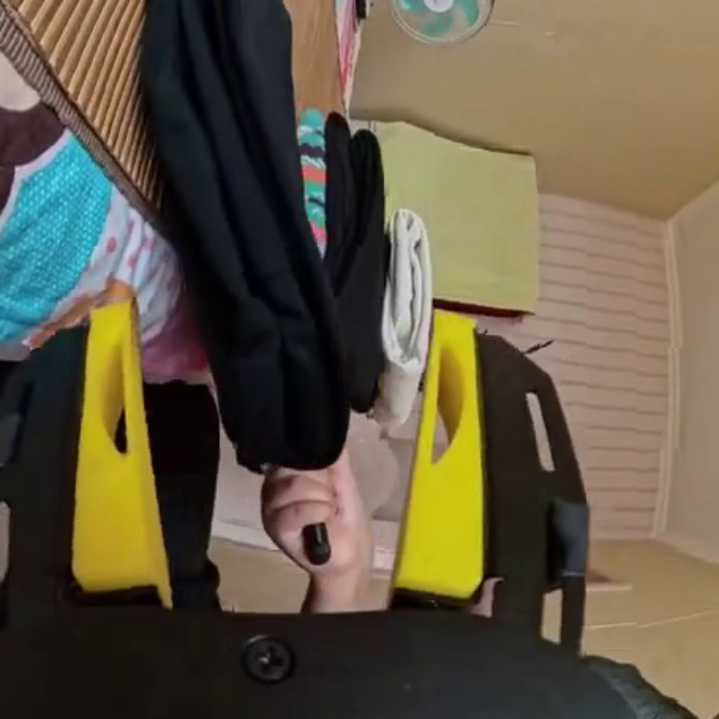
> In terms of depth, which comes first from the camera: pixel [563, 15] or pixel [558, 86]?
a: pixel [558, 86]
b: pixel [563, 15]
b
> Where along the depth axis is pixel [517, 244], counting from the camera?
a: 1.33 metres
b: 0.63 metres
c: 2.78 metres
c
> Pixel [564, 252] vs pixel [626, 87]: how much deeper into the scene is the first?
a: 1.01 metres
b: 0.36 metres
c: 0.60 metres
a
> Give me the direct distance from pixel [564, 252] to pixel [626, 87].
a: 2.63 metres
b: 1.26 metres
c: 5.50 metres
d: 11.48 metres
b
